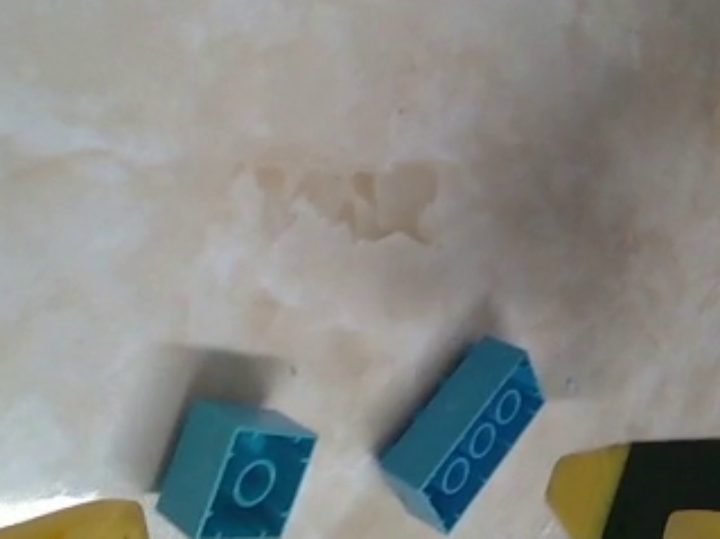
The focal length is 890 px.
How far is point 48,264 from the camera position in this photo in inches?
8.12

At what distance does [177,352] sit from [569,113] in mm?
182

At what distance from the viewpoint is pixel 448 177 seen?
0.973 feet

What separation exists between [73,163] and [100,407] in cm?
6.3

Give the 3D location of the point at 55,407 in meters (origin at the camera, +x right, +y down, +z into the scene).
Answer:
(-0.073, 0.033, 0.218)

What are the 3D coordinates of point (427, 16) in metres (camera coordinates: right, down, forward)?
(0.021, -0.078, 0.269)

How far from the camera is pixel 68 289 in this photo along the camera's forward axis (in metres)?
0.212

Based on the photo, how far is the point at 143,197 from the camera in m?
0.218

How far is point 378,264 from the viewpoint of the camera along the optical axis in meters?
0.284

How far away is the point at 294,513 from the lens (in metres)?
0.290

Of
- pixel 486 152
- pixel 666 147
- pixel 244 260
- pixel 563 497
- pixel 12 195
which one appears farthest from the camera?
pixel 666 147

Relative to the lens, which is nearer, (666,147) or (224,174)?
(224,174)

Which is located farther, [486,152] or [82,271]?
[486,152]

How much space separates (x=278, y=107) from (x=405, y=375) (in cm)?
11.3

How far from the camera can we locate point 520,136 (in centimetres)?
31.9

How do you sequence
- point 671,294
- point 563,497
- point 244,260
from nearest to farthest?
point 244,260 < point 563,497 < point 671,294

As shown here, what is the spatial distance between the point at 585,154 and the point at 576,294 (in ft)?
0.205

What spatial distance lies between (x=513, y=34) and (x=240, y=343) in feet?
0.464

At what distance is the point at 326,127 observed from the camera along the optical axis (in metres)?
0.253

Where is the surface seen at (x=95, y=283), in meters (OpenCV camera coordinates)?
(-0.063, 0.003, 0.216)

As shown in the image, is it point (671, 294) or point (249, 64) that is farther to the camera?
point (671, 294)

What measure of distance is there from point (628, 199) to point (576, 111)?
6.6 centimetres

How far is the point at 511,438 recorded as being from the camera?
32.6cm
